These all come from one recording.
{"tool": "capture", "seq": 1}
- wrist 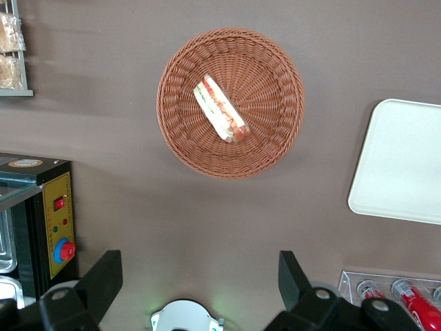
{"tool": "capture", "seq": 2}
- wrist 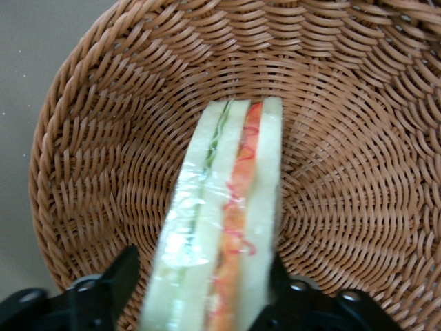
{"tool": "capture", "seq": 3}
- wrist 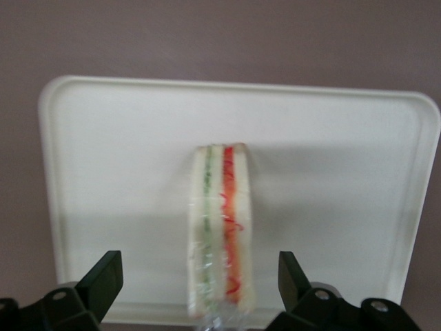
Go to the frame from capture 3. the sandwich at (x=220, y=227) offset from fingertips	Right by 1.1 centimetres, then up by 0.3 centimetres, then forward by 3.5 centimetres
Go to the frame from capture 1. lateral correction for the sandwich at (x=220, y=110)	Right
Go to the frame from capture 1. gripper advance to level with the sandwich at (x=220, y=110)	34.6 centimetres
